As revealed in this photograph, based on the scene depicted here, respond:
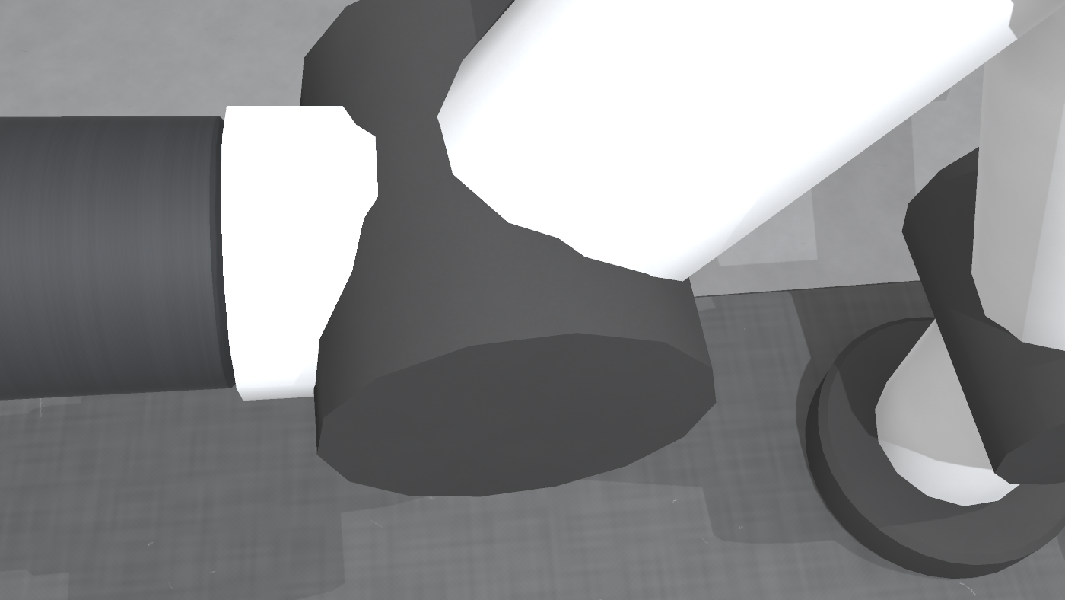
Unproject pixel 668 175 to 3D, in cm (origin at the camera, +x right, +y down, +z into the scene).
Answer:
(2.8, -2.6, 21.5)

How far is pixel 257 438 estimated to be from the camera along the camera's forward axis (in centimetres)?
55.7

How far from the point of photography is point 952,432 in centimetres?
45.8

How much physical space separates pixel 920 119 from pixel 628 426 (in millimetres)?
1552

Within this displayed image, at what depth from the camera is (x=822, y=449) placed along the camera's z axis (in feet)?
1.724

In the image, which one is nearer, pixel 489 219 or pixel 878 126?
pixel 878 126

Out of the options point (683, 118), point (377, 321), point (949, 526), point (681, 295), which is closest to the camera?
point (683, 118)

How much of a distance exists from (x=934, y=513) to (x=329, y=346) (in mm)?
371

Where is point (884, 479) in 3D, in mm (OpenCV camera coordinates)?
(177, 90, 514)

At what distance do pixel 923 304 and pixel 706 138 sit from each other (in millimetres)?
443

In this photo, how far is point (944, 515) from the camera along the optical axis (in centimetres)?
50.5

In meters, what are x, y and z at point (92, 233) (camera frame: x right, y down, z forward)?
(-0.102, -0.015, 0.238)

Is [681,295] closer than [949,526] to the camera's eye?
Yes

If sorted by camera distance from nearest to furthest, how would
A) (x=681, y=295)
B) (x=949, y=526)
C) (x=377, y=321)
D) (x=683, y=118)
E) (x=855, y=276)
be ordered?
(x=683, y=118), (x=377, y=321), (x=681, y=295), (x=949, y=526), (x=855, y=276)

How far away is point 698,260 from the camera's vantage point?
247 mm

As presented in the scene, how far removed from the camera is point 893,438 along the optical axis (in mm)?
508

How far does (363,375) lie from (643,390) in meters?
0.070

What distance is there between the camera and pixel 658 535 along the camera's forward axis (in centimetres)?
53.4

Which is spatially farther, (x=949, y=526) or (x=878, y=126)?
(x=949, y=526)

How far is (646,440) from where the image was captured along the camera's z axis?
0.287 m

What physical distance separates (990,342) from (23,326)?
1.070ft

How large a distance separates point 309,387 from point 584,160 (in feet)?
0.327

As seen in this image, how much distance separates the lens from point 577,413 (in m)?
0.262
